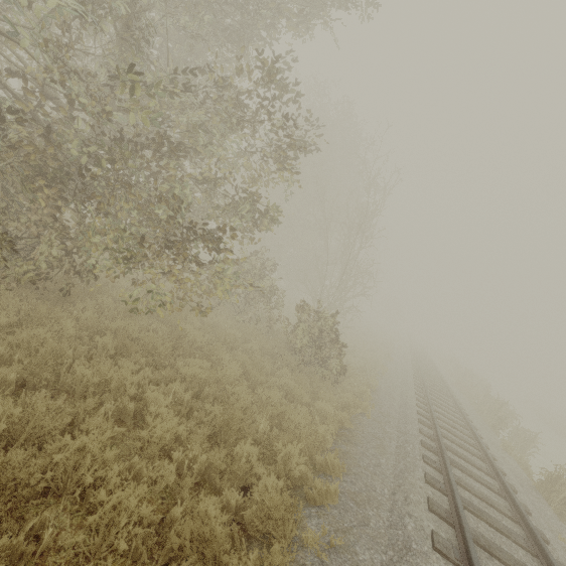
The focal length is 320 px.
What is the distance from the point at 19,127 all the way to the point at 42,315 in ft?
12.5

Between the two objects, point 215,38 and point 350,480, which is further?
point 215,38

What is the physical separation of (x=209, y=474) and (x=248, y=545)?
109 centimetres

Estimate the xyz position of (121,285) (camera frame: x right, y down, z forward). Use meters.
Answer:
(-5.11, 0.08, 10.08)

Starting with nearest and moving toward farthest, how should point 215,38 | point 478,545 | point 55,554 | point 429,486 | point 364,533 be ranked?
point 55,554 → point 364,533 → point 478,545 → point 429,486 → point 215,38

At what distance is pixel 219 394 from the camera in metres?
6.60

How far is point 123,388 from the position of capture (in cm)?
518

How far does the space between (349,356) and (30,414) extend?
13.7 metres

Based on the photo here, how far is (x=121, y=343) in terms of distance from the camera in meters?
6.31

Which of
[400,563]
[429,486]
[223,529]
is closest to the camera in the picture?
[223,529]

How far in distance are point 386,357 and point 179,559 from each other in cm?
1917

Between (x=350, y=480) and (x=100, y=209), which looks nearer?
(x=350, y=480)

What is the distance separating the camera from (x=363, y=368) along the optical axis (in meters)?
14.5

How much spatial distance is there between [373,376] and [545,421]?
34.8m

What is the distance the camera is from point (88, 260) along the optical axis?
7348 millimetres

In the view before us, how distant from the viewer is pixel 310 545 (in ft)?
12.7

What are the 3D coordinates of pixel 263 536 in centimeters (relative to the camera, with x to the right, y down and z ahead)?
(-25, 319, 409)

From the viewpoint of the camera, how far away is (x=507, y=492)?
7750mm

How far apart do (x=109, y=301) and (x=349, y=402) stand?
7.05 meters

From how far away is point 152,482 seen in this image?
13.9 feet

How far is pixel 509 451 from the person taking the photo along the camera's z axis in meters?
12.6

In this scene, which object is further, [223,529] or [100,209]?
[100,209]

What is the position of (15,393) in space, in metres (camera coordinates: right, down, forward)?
(-3.81, 1.57, 4.53)
